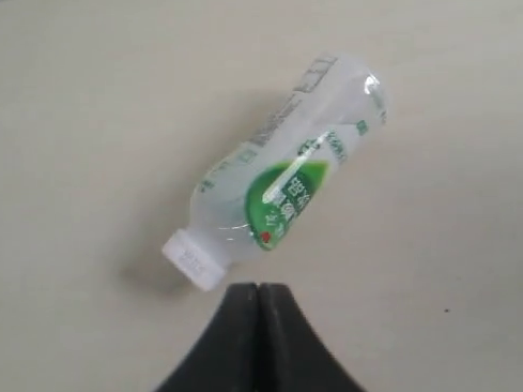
**Question:** If you measured straight from the green-and-white label seen at x=287, y=193 to the bottle seen at x=345, y=109 with a ruler, what would you get? No need to be exact. Don't use digits.
**Answer:** Seven centimetres.

**Question:** In this image, is the bottle narrower than 10 centimetres? True or false?
**Answer:** True.

**Question:** What's the overall length of the bottle? No need to be exact. Don't use digits.
**Answer:** Seventeen centimetres.

